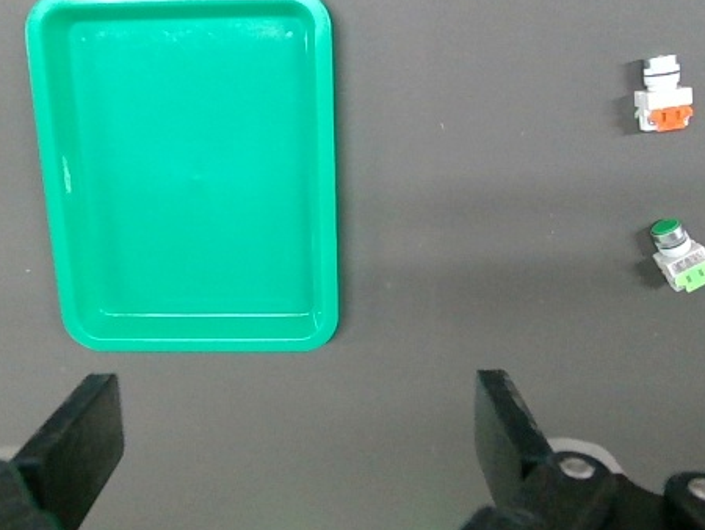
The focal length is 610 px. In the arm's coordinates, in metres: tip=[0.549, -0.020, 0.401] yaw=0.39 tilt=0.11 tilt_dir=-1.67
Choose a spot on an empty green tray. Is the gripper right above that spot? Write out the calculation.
Empty green tray: pixel (182, 168)
Where the gripper would land: (349, 169)
Gap right in the image ≈ -0.155 m
Gap up in the image ≈ 0.003 m
Image right, in the arm's axes = (cos(yaw), sin(yaw)) = (cos(0.39), sin(0.39)) = (0.925, 0.380)
Image up, in the arm's axes = (-sin(yaw), cos(yaw)) = (-0.380, 0.925)
Move = gap right × image right + gap up × image up = -0.155 × (0.925, 0.380) + 0.003 × (-0.380, 0.925) = (-0.145, -0.056) m
Goal = tip + move = (0.549, -0.020) + (-0.145, -0.056) = (0.404, -0.076) m
Distance to move = √((-0.145)² + (-0.056)²) = 0.155 m
Lined up (within 0.02 m)? 0.155 ≥ 0.02, so no
